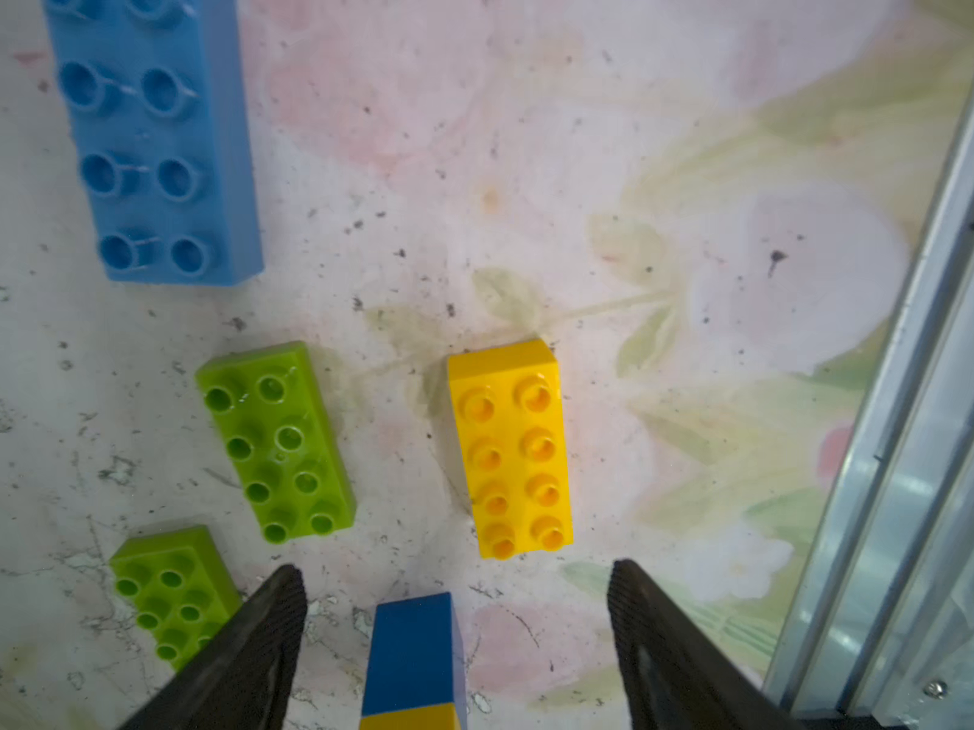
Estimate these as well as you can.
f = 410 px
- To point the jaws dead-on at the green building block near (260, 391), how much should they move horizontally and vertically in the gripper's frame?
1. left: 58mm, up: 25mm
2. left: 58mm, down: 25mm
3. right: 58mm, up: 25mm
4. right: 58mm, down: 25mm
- 1
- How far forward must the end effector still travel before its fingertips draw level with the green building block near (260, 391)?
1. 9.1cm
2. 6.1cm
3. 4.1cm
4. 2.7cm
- 3
